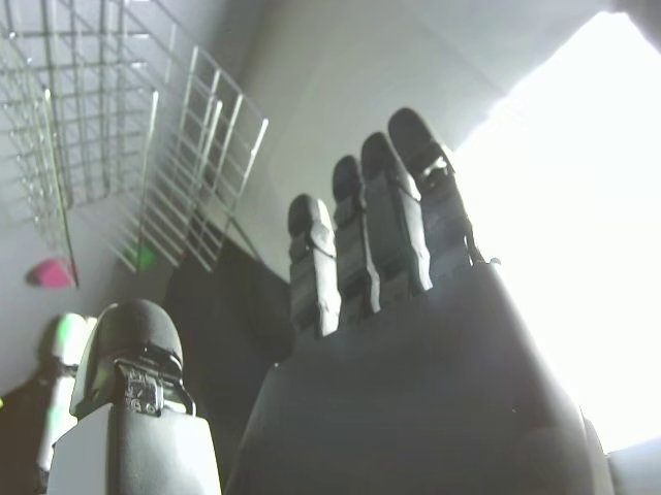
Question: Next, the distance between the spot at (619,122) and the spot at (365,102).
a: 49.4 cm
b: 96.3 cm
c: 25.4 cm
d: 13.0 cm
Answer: c: 25.4 cm

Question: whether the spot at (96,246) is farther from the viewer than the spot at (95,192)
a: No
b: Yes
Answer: b: Yes

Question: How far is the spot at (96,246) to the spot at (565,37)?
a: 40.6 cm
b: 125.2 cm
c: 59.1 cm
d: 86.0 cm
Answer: c: 59.1 cm

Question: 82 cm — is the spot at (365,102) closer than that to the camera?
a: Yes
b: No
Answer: a: Yes

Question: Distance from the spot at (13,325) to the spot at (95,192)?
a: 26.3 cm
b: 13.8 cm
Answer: a: 26.3 cm

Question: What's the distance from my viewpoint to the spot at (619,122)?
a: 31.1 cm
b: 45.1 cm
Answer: a: 31.1 cm

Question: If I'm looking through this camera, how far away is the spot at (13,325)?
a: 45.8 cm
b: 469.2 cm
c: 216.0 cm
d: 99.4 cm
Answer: a: 45.8 cm

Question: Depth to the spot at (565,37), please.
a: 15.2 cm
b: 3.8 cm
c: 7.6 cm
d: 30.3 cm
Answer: d: 30.3 cm

